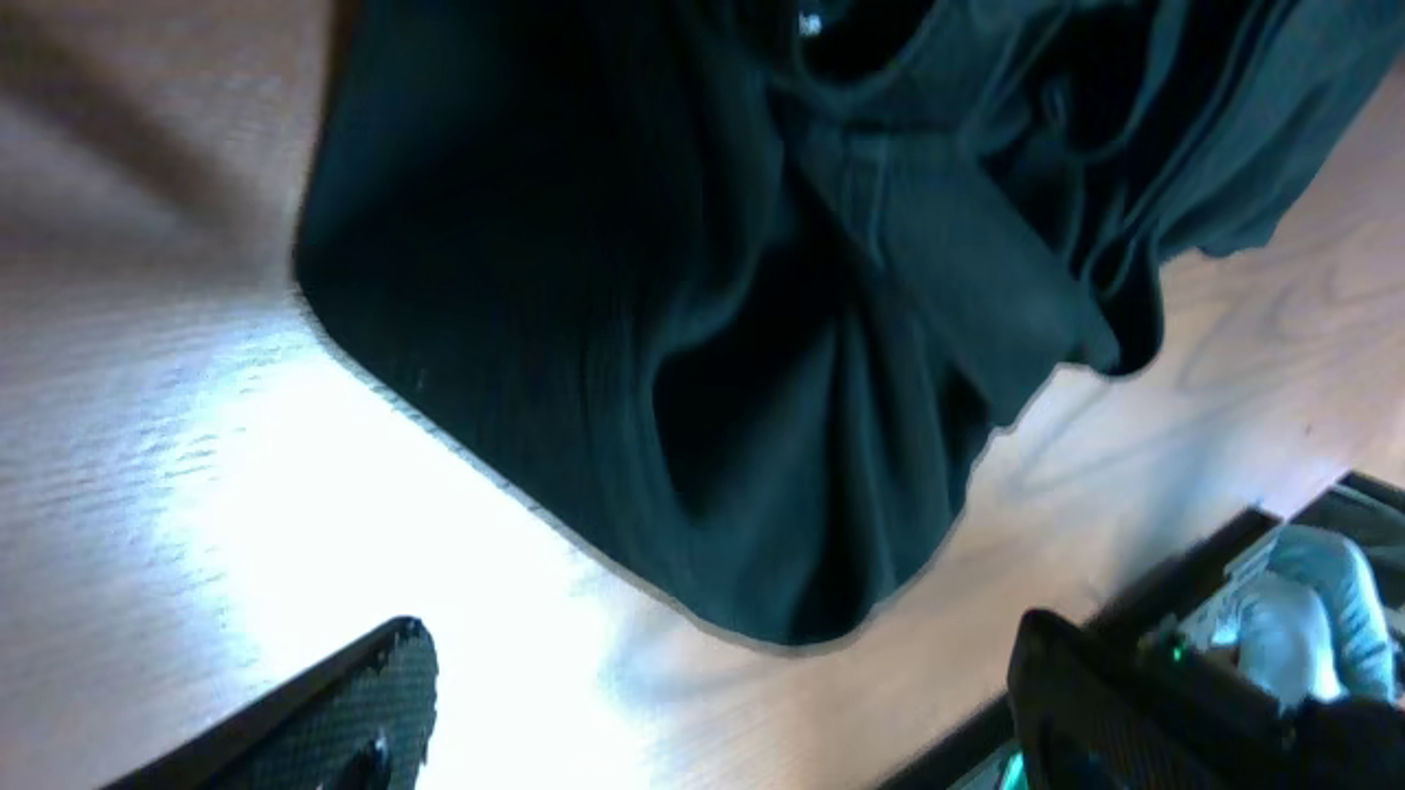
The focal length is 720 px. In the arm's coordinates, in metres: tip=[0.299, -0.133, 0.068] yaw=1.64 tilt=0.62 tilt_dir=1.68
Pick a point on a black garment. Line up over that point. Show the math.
Black garment: pixel (725, 253)
Spot straight below the gripper: (485, 415)
Offset right in the image ≈ 0.035 m
Offset up in the image ≈ 0.040 m
Image right, in the arm's axes = (cos(yaw), sin(yaw)) = (cos(1.64), sin(1.64)) = (-0.069, 0.998)
Image up, in the arm's axes = (-sin(yaw), cos(yaw)) = (-0.998, -0.069)
Move = offset right · image right + offset up · image up = 0.035 · (-0.069, 0.998) + 0.040 · (-0.998, -0.069) = (-0.042, 0.032) m
Target = tip + move = (0.299, -0.133) + (-0.042, 0.032) = (0.257, -0.101) m
Distance to move = √((-0.042)² + 0.032²) = 0.053 m
Lined up already (within 0.02 m)? 0.053 ≥ 0.02, so no
